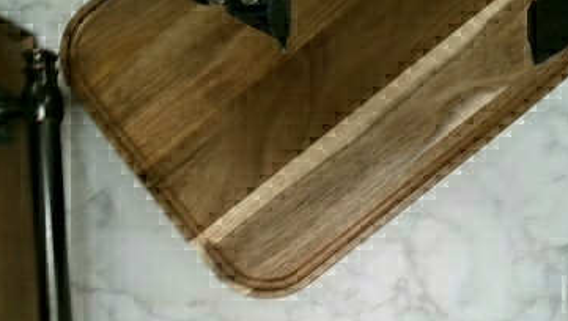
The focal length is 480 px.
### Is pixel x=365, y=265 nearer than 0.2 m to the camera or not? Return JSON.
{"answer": false}

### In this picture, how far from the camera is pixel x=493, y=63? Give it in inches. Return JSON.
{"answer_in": 15.6}

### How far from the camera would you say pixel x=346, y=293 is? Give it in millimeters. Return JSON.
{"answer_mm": 412}

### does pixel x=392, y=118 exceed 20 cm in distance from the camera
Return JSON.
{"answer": true}

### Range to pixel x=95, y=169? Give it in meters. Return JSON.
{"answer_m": 0.442}

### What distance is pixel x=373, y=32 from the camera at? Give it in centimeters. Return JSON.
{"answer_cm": 40.6}

